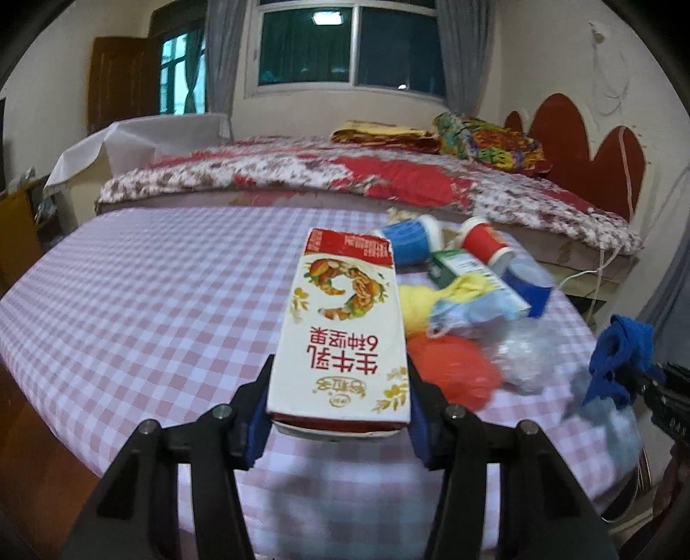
Seen from the camera, the checked table at (151, 302) lies at a depth of 27.0 centimetres.
The depth of the yellow cloth at (418, 302) is 21.8 centimetres.
The vector from the spot at (140, 194) to the yellow cloth at (418, 302) has a length of 77.2 centimetres.
In camera coordinates, the spot at (419, 298) has a depth of 22.0 centimetres.
The picture puts the spot at (529, 186) at a depth of 75.2 centimetres.
The distance from the spot at (347, 500) to the checked table at (151, 302) is 30.1 centimetres.
